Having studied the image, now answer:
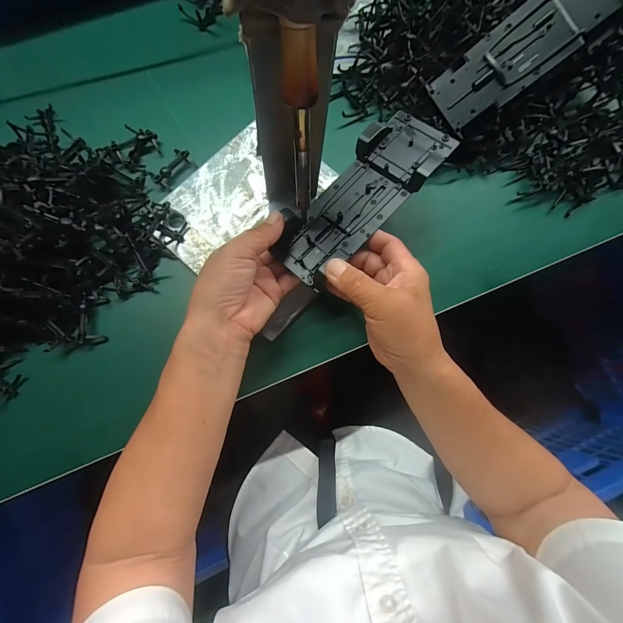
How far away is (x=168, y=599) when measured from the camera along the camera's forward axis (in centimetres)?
20.5

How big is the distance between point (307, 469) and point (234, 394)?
24.9cm

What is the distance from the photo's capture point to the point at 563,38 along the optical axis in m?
0.30

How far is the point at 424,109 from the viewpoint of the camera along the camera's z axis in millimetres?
364

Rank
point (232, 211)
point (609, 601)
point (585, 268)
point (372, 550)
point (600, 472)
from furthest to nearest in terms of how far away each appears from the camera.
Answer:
point (585, 268) > point (600, 472) > point (232, 211) > point (372, 550) > point (609, 601)

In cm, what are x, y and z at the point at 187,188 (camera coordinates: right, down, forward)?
(-14.0, -13.9, 33.6)

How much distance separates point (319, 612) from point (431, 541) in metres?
0.11

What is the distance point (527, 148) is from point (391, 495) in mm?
469

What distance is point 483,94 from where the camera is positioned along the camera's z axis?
12.66 inches

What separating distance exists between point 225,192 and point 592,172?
1.443ft

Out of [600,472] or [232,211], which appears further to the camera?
[600,472]

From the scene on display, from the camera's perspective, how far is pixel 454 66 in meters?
0.33

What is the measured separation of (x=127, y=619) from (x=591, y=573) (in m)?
0.30

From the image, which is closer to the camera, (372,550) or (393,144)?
(372,550)

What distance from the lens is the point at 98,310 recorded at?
0.31 meters

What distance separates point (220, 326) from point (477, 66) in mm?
379

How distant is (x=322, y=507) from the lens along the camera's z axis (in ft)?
1.18

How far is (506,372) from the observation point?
0.94 metres

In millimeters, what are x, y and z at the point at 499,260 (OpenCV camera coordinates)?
(220, -60, 349)

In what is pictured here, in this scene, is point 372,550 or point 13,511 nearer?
point 372,550

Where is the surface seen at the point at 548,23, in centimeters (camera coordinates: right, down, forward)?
(23.7, -28.8, 29.8)

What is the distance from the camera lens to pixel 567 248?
35.0 cm

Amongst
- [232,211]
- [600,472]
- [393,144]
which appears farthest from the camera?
[600,472]
